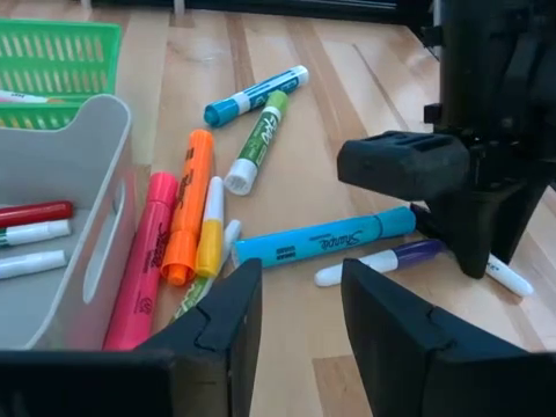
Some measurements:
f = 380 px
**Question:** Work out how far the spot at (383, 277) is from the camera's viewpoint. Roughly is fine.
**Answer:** roughly 9 centimeters

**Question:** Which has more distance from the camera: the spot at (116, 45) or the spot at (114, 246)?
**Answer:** the spot at (116, 45)

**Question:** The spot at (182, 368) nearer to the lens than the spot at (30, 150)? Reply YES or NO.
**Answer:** YES

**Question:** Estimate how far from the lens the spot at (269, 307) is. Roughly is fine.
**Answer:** roughly 20 centimeters

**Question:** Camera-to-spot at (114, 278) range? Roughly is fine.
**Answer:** roughly 17 centimeters

